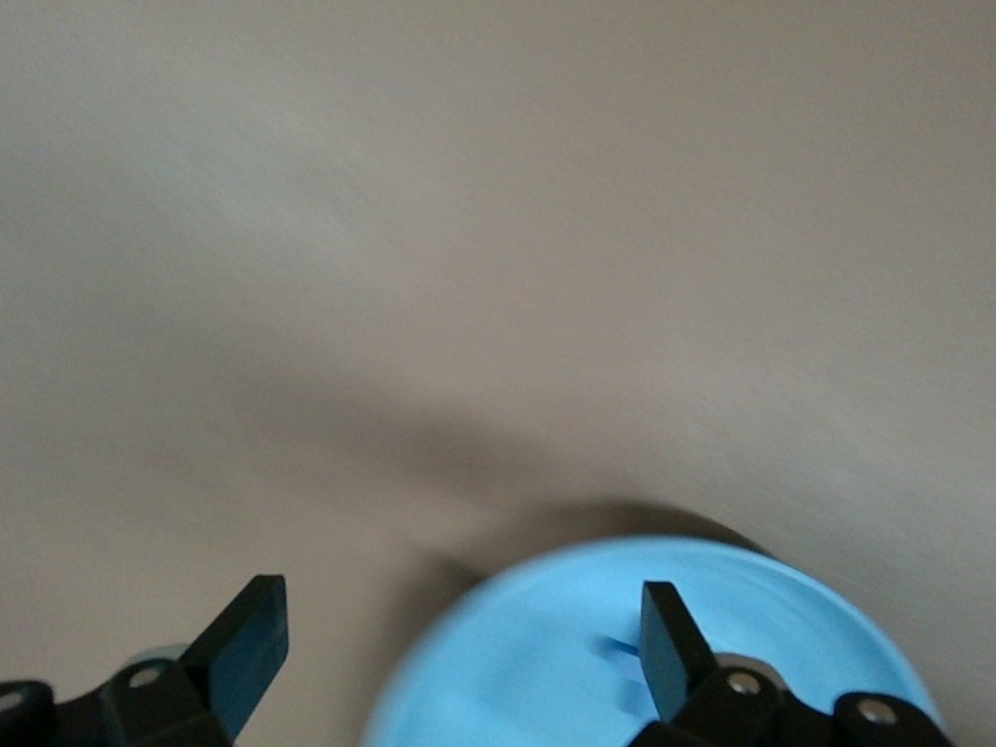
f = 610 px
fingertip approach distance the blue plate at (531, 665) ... 4.6 cm
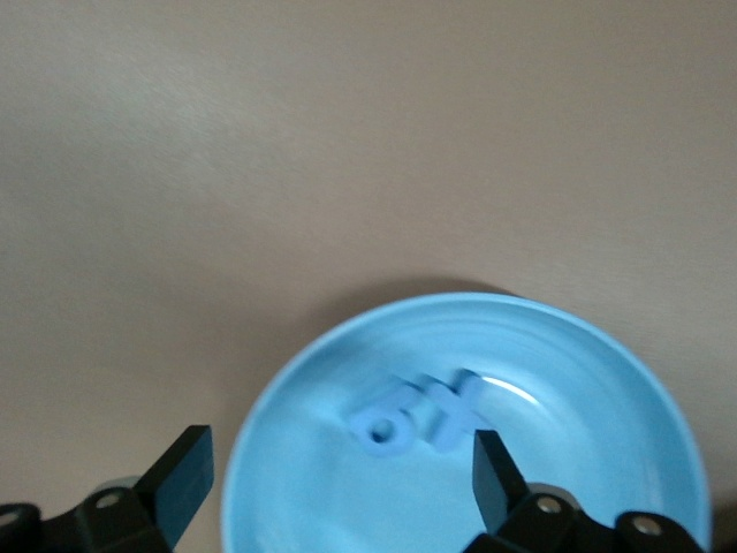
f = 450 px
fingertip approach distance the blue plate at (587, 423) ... 3.2 cm
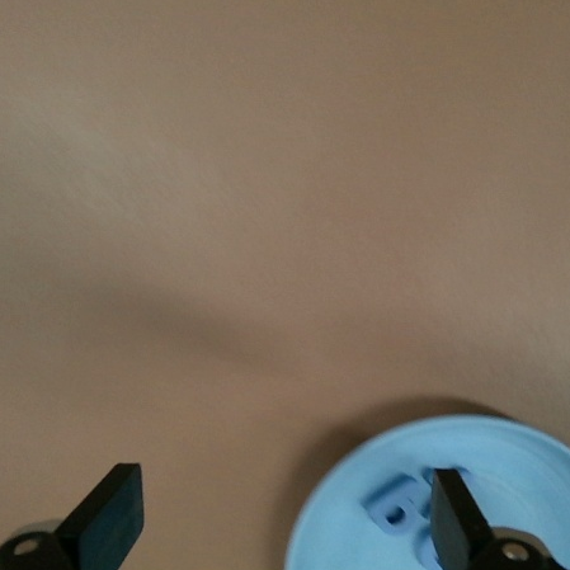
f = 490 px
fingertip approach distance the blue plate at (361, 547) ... 12.1 cm
